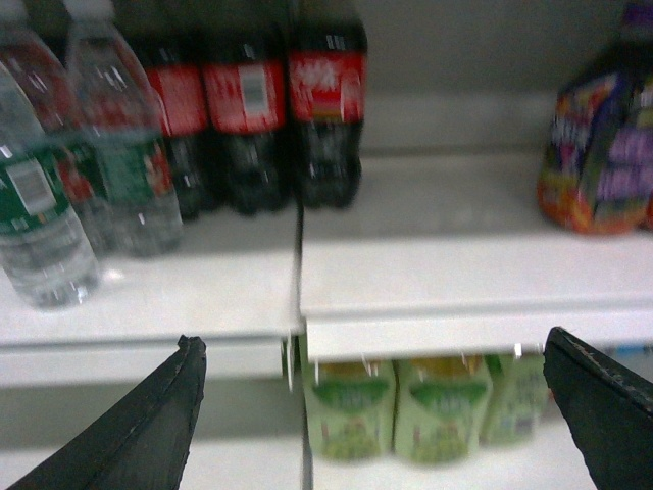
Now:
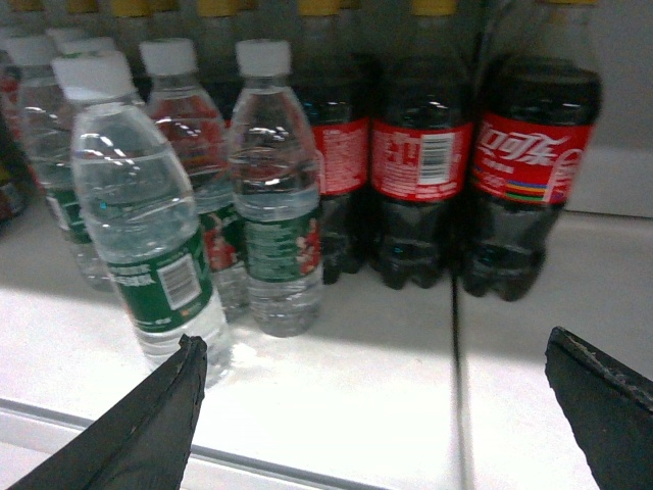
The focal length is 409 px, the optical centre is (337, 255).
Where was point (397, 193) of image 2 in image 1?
[232, 129]
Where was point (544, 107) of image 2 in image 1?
[323, 44]
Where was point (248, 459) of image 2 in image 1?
[118, 341]
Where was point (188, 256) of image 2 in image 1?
[38, 167]
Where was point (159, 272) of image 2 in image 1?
[11, 176]
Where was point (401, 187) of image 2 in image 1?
[234, 122]
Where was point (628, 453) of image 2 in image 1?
on the gripper
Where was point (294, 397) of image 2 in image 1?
[159, 296]
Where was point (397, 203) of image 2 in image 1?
[234, 138]
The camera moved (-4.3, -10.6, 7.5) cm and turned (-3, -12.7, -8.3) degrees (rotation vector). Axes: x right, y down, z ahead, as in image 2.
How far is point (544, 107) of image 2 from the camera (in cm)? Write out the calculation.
Match in image 1: (323, 44)
Lens distortion: small
With the camera's turn undone = (323, 44) rotated by (3, 12.7, 8.3) degrees = (450, 17)
Parallax in x = 450 - 544 = -94 px
Pixels from centre = 450 - 337 = 113 px
Depth = (focal length × move right - pixels from centre × move ahead) / parallax = (409 × (-4.3) - 113 × 7.5) / (-94) = (-1758.7 - 847.5) / (-94) = -2606.2 / (-94) = 27.7 cm
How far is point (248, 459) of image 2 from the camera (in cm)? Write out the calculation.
Match in image 1: (118, 341)
Lens distortion: small
With the camera's turn undone = (118, 341) rotated by (3, 12.7, 8.3) degrees = (217, 289)
Parallax in y = 289 - 459 = -170 px
Pixels from centre = 289 - 255 = 34 px
Depth = (focal length × move down - pixels from centre × move ahead) / parallax = (409 × (-10.6) - 34 × 7.5) / (-170) = (-4335.4 - 255) / (-170) = -4590.4 / (-170) = 27.0 cm
